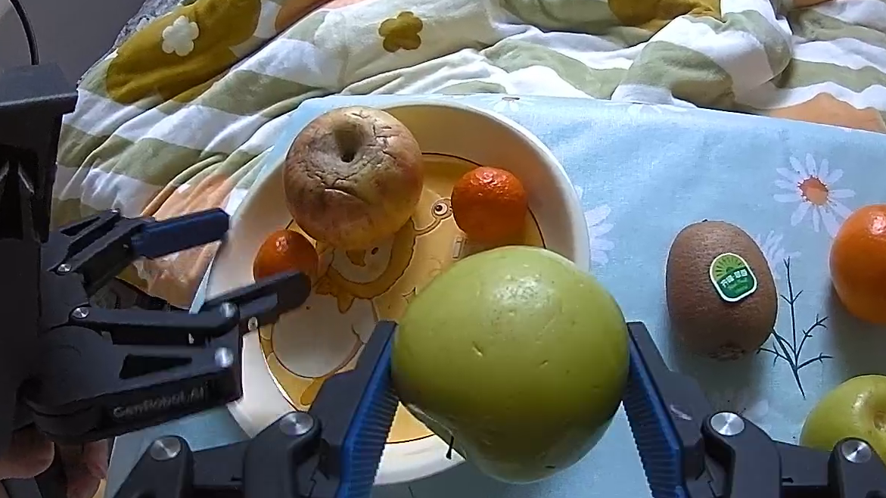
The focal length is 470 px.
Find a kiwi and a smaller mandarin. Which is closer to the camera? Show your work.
Kiwi: at (722, 302), depth ≈ 16.9 cm
Smaller mandarin: at (487, 200), depth ≈ 21.1 cm
Compare the depths: 16.9 < 21.1
Closer to the camera: kiwi
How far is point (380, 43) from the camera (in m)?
0.622
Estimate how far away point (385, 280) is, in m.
0.232
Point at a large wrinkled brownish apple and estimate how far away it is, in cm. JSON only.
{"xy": [352, 169], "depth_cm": 20.0}
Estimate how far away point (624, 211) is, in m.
0.238
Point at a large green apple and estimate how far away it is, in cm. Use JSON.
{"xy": [512, 347], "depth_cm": 8.5}
